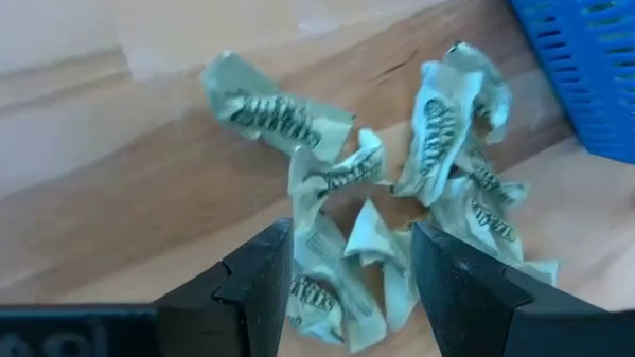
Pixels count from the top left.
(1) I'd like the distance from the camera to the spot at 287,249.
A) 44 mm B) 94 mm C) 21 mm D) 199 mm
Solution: B
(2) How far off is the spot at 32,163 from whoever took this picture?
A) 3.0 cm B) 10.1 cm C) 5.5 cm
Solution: B
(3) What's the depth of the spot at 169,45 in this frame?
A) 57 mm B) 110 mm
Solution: B
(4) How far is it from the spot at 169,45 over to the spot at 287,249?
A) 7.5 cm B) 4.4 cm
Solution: A
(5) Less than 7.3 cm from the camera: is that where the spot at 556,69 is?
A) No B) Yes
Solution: A
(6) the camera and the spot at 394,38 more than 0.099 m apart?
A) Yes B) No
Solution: A
